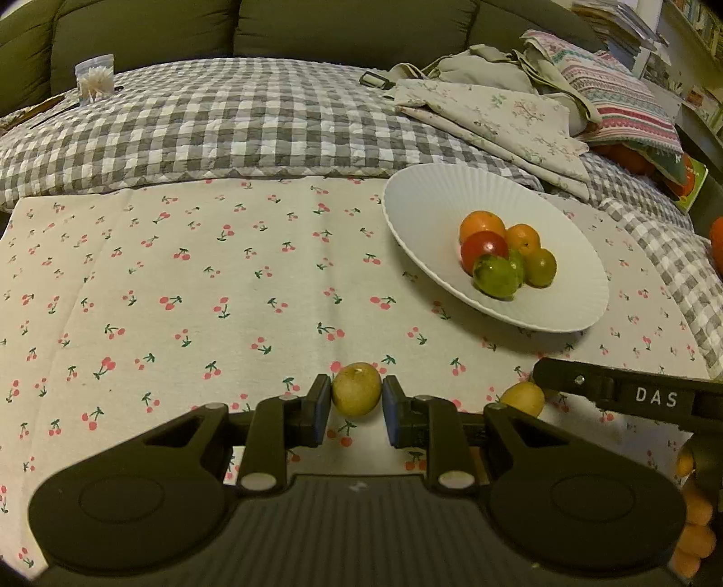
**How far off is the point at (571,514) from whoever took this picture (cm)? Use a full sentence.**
The point at (571,514) sits 4 cm from the camera.

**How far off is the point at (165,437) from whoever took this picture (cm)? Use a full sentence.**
The point at (165,437) sits 7 cm from the camera.

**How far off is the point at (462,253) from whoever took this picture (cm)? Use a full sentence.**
The point at (462,253) sits 25 cm from the camera.

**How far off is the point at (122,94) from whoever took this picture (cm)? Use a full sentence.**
The point at (122,94) sits 35 cm from the camera.

